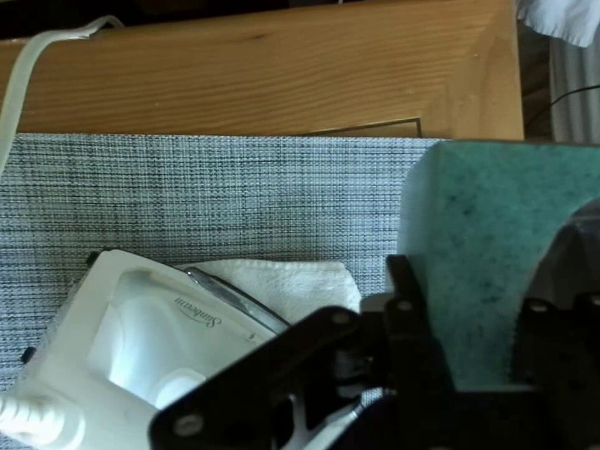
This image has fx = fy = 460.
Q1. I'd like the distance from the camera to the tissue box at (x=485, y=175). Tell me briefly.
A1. Along the camera's viewing axis, the tissue box at (x=485, y=175) is 12.6 cm out.

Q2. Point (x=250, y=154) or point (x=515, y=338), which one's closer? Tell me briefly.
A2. Between point (x=515, y=338) and point (x=250, y=154), the one that comes first in depth is point (x=515, y=338).

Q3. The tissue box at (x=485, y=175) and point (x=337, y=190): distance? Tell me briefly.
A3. distance from the tissue box at (x=485, y=175) to point (x=337, y=190) is roughly 21.3 cm

